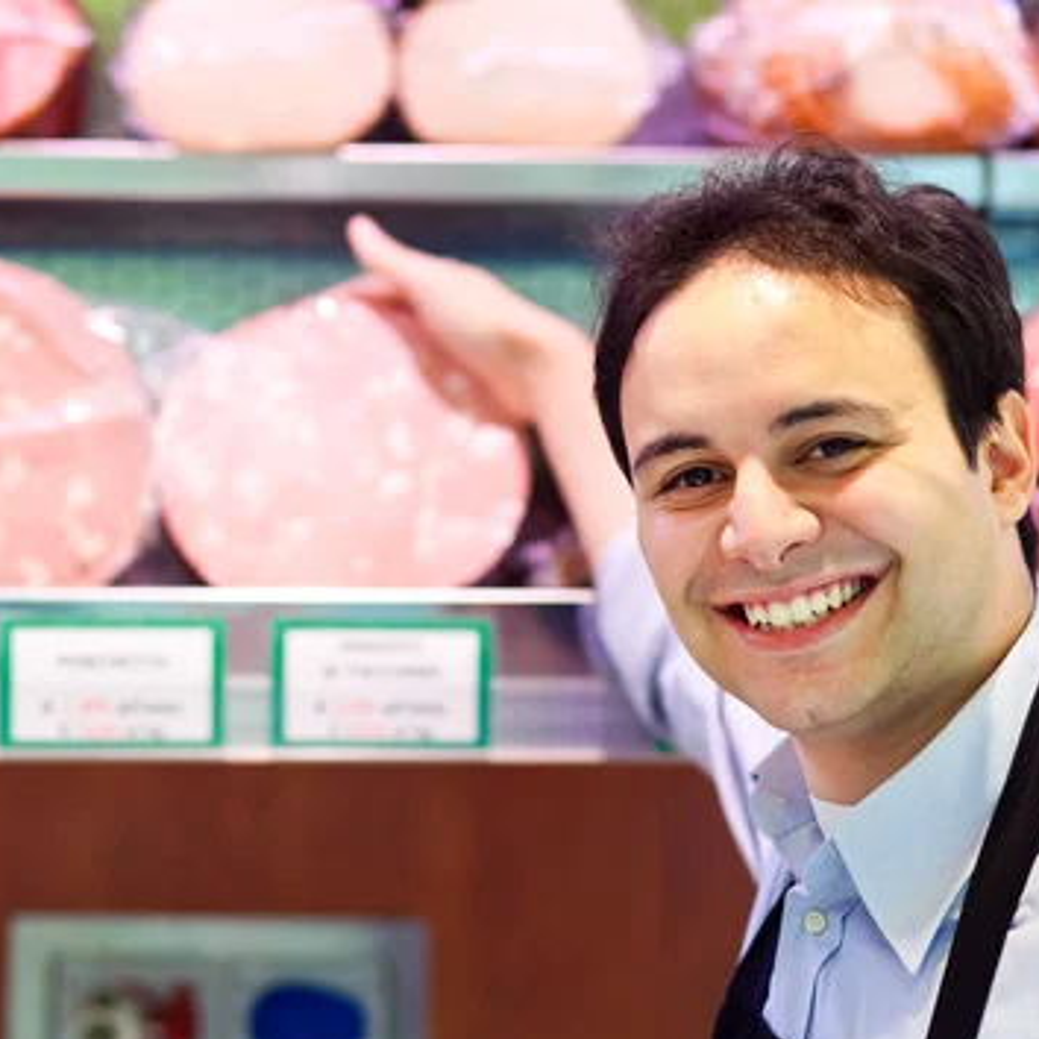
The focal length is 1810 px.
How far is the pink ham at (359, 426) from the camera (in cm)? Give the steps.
Edge pixels: (155, 451), (530, 454)
Real size ≈ 31.4 cm
Apparent size = √((530 - 155)² + (454 - 451)²) = 375 px
Depth = focal length × real size / apparent size = 1810 × 31.4 / 375 = 151.6 cm
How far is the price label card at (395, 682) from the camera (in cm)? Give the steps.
Edge pixels: (272, 682), (491, 682)
Real size ≈ 17.1 cm
Apparent size = 491 - 272 = 219 px
Depth = focal length × real size / apparent size = 1810 × 17.1 / 219 = 141.3 cm
